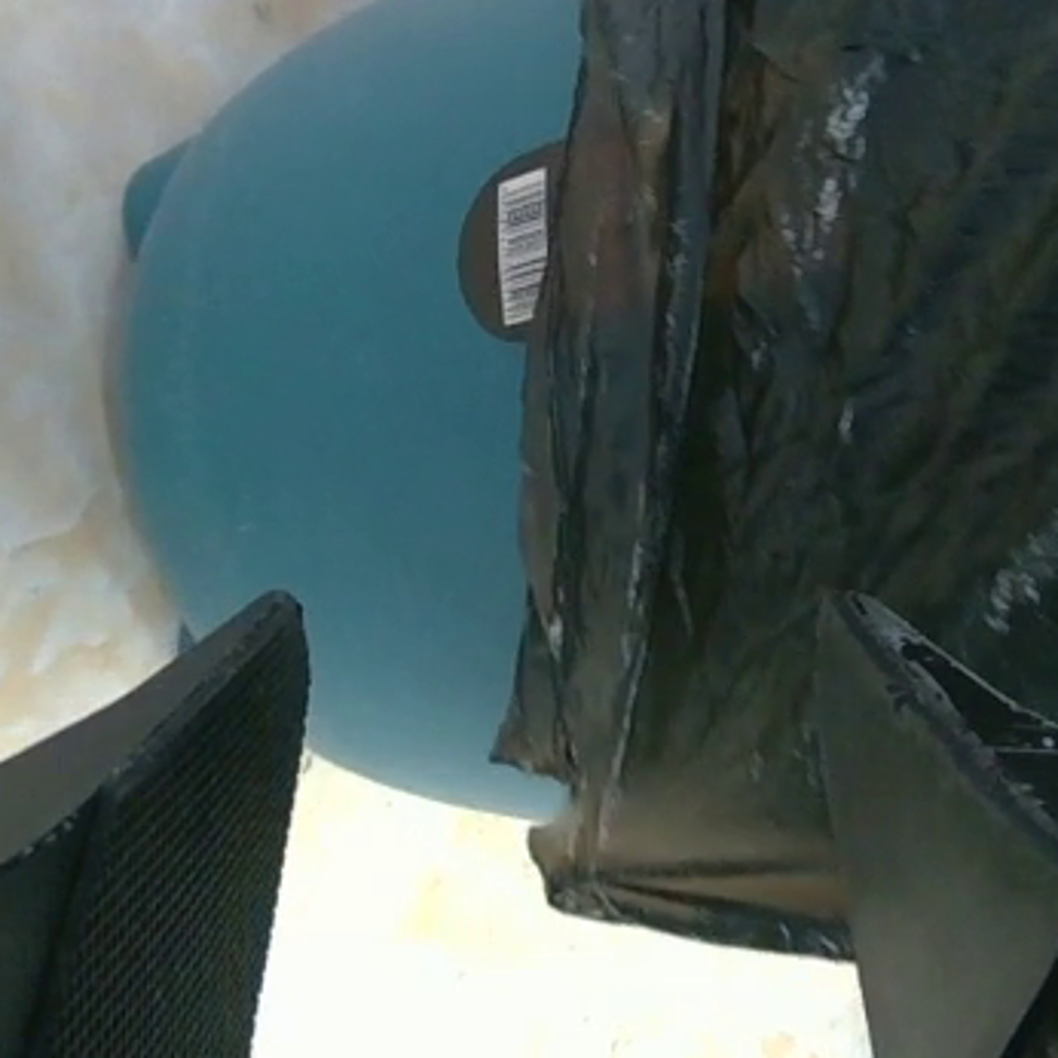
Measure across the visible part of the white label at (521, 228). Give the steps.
Real size ~ 2.3 cm
Opposite edges: (521, 175), (521, 322)
Size in pixels = 322 - 175 = 147 px
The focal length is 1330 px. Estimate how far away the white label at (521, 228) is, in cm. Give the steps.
Depth = focal length * real size / size in pixels = 1330 * 2.3 / 147 = 20.8 cm
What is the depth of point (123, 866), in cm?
8.7
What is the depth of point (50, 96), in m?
0.316
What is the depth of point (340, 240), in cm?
23.3
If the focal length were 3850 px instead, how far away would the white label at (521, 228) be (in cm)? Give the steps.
Depth = focal length * real size / size in pixels = 3850 * 2.3 / 147 = 60.2 cm
